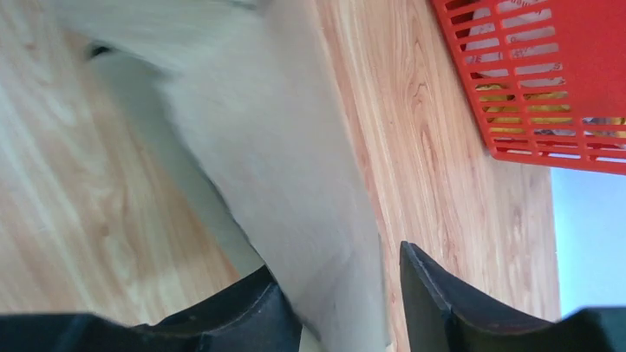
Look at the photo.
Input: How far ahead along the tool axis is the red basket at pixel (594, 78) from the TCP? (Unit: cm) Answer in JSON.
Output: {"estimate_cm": 20.5}
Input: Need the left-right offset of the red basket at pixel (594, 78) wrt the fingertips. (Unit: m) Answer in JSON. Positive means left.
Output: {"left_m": -0.209}
